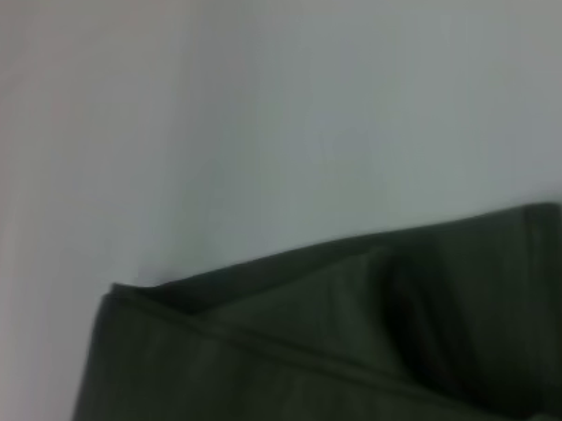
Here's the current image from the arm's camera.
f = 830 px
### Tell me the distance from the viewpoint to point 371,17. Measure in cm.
approximately 36.5 centimeters

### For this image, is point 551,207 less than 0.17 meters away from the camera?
no

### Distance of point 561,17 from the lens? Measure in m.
approximately 0.292 meters

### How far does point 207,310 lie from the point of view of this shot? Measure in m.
approximately 0.379 meters

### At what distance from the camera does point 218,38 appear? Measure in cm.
approximately 44.8 centimeters

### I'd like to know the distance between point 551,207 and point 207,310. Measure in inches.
approximately 6.7 inches

